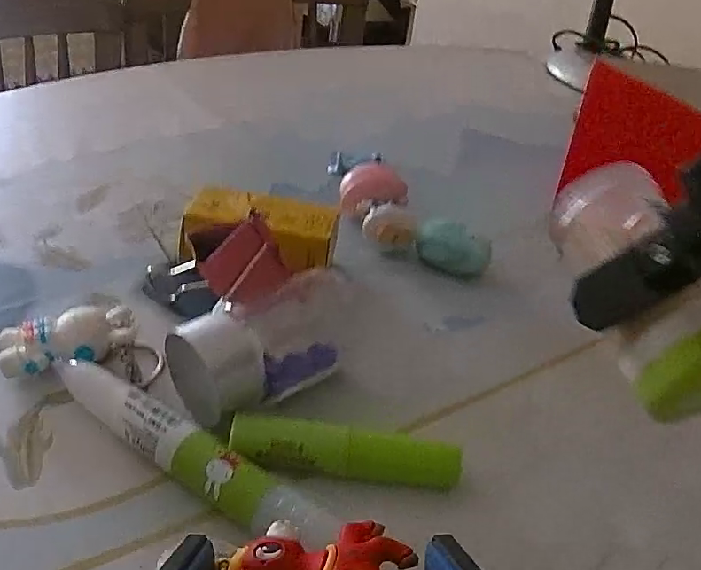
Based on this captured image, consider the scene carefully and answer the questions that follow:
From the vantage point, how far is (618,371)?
29.0 centimetres

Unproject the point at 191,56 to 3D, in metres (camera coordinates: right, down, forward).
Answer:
(-0.247, -0.373, 1.003)

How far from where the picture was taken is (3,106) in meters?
0.47

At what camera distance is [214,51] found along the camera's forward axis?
101.2 centimetres

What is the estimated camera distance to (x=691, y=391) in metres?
0.16

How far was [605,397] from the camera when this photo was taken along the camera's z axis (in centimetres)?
27.4

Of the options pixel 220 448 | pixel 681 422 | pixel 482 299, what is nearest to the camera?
pixel 220 448

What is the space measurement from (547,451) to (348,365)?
0.09 meters

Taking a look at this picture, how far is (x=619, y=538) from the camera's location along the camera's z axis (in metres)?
0.21

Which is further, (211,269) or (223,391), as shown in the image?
(211,269)

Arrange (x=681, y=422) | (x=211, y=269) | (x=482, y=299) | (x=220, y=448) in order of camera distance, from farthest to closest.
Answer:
1. (x=482, y=299)
2. (x=681, y=422)
3. (x=211, y=269)
4. (x=220, y=448)

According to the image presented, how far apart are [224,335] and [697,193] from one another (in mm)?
153

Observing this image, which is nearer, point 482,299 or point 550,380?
point 550,380

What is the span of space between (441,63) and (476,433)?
52.3 cm

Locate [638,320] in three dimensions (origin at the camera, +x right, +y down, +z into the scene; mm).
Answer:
(76, 7, 164)

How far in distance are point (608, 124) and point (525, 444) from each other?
21.4cm

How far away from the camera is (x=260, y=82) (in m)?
0.55

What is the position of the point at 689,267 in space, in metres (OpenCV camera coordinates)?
(0.079, -0.007, 0.141)

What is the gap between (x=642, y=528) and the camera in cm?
21.6

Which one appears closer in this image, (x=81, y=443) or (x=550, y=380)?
(x=81, y=443)

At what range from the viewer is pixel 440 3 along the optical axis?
1205 mm

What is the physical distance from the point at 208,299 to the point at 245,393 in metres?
0.08

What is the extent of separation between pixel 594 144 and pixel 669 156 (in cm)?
5.4
